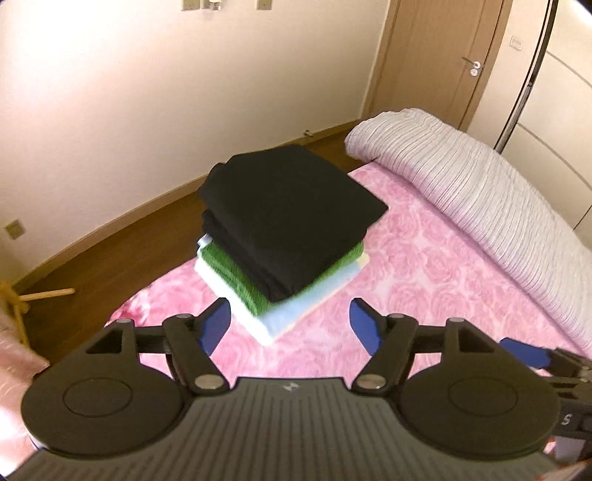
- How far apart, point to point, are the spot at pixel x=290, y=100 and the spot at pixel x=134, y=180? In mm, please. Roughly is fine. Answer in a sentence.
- The segment joining the spot at pixel x=290, y=100 and the spot at pixel x=134, y=180 has a length of 1024 mm.
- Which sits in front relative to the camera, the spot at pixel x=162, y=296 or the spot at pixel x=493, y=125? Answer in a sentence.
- In the depth comparison of the spot at pixel x=162, y=296 and the spot at pixel x=493, y=125, the closer one is the spot at pixel x=162, y=296.
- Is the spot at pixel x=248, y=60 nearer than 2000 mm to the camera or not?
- yes
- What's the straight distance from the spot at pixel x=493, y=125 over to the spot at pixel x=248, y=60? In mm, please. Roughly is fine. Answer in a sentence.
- distance from the spot at pixel x=493, y=125 to the spot at pixel x=248, y=60 is roughly 1675 mm
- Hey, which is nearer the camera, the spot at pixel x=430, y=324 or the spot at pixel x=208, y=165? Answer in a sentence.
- In this photo, of the spot at pixel x=430, y=324 and the spot at pixel x=208, y=165, the one closer to the camera is the spot at pixel x=430, y=324.
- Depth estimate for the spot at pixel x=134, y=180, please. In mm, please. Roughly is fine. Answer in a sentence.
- In camera coordinates, the spot at pixel x=134, y=180 has a depth of 1158 mm.
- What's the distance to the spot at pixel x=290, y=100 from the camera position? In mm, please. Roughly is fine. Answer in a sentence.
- The depth of the spot at pixel x=290, y=100 is 1564 mm.
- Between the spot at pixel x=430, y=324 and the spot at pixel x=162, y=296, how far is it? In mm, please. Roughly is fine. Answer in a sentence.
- The actual distance between the spot at pixel x=162, y=296 and the spot at pixel x=430, y=324 is close to 602 mm.
